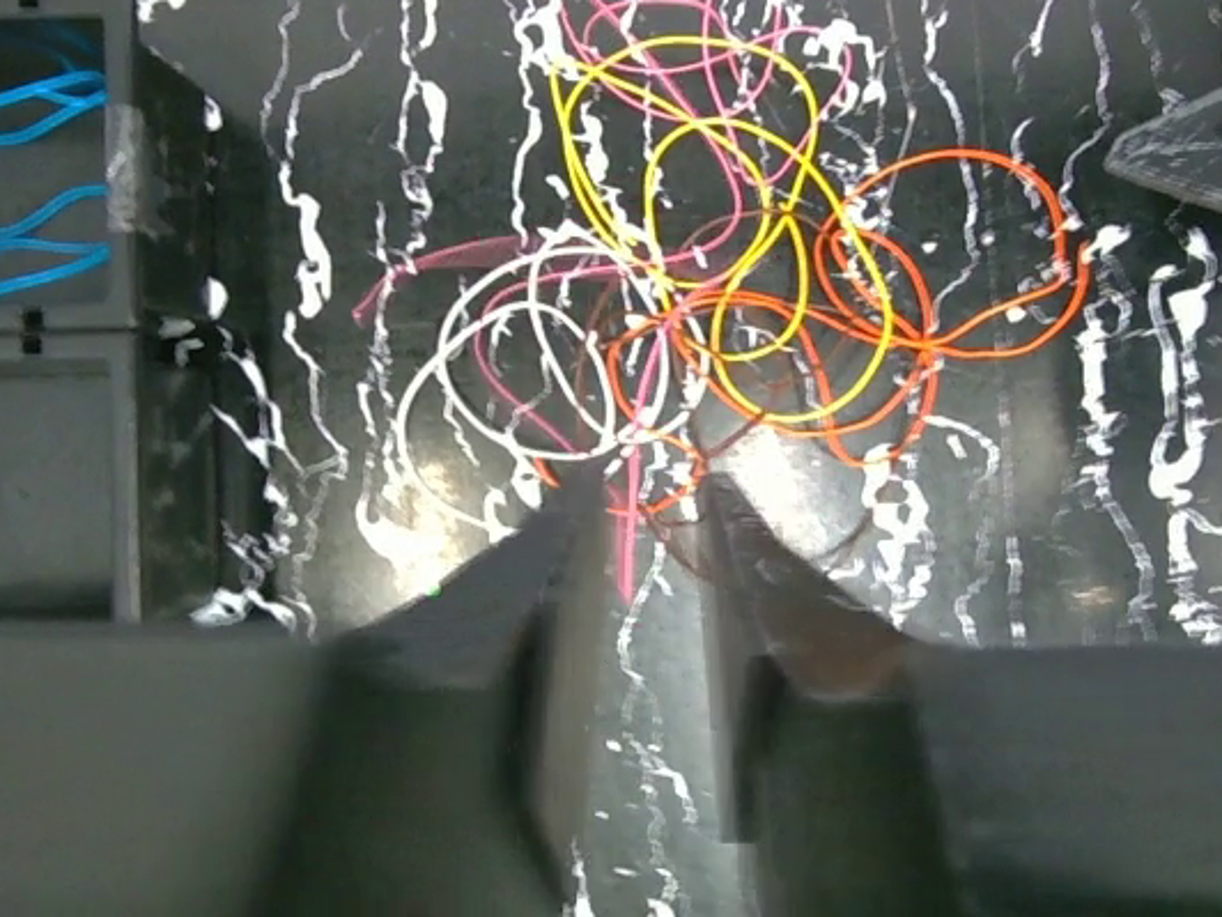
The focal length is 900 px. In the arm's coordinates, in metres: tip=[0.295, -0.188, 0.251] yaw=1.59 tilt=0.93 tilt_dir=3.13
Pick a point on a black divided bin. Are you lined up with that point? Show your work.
Black divided bin: pixel (70, 141)
Where the gripper would land if lowered straight down: (633, 452)
Offset right in the image ≈ -0.246 m
Offset up in the image ≈ 0.129 m
Image right, in the arm's axes = (cos(yaw), sin(yaw)) = (cos(1.59), sin(1.59)) = (-0.019, 1.000)
Image up, in the arm's axes = (-sin(yaw), cos(yaw)) = (-1.000, -0.019)
Move = offset right * image right + offset up * image up = -0.246 * (-0.019, 1.000) + 0.129 * (-1.000, -0.019) = (-0.124, -0.248) m
Target = tip + move = (0.295, -0.188) + (-0.124, -0.248) = (0.171, -0.436) m
Distance to move = sqrt((-0.124)^2 + (-0.248)^2) = 0.277 m
Lined up (within 0.02 m)? 0.277 >= 0.02, so no
